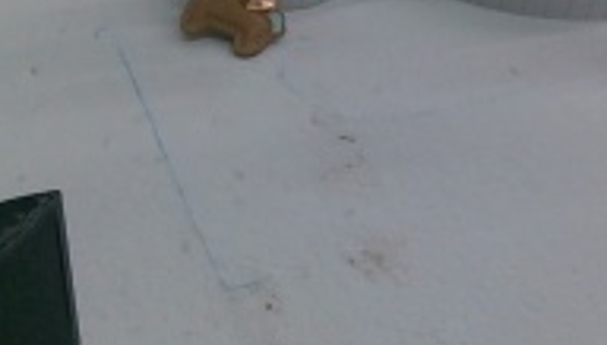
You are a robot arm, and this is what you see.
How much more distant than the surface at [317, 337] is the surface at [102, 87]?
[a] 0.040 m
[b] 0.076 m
[b] 0.076 m
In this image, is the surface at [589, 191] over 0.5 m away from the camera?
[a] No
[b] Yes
[a] No
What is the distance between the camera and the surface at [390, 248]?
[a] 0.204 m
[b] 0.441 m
[a] 0.204 m
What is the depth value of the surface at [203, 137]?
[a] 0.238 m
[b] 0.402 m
[a] 0.238 m
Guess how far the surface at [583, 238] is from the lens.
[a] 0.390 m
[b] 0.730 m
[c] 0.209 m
[c] 0.209 m
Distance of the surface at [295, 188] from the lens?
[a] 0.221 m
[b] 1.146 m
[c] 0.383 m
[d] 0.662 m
[a] 0.221 m
